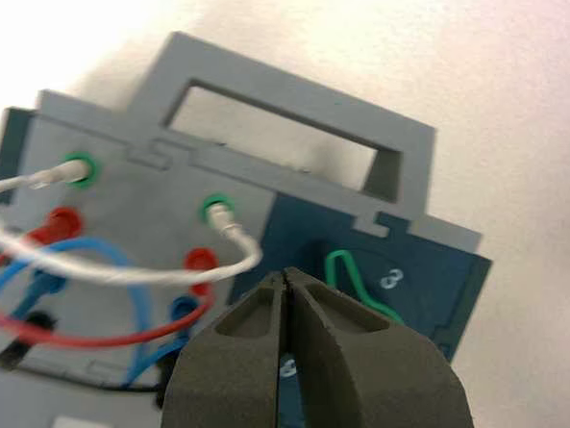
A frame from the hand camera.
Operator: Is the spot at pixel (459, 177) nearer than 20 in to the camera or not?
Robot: yes
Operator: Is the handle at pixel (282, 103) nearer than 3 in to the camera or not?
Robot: no
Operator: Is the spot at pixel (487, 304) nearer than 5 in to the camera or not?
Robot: no
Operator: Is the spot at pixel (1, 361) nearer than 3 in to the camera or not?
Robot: no
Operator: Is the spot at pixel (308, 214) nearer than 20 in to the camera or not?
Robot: yes
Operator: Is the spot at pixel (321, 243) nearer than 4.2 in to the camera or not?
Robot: no
